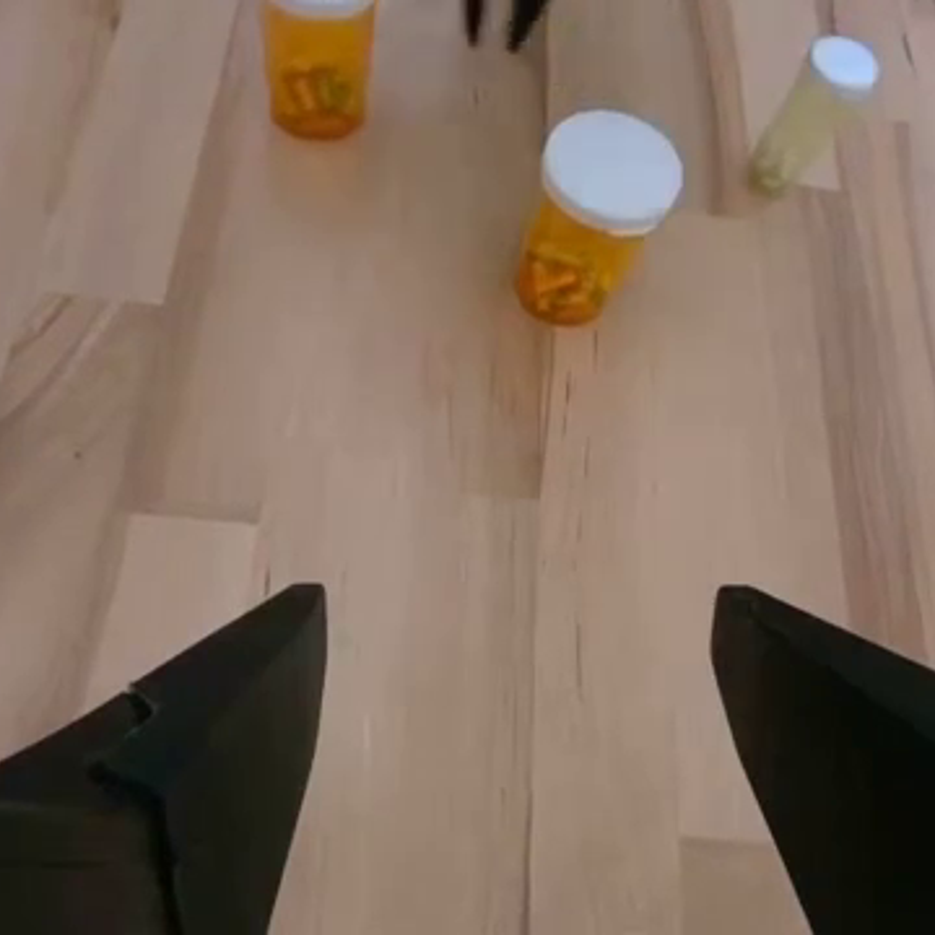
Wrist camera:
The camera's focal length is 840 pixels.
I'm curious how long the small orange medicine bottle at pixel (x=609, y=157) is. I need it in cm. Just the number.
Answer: 7.4
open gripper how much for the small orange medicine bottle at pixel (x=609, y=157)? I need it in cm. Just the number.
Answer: 3.7
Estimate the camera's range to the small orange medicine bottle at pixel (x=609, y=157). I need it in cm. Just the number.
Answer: 27.2
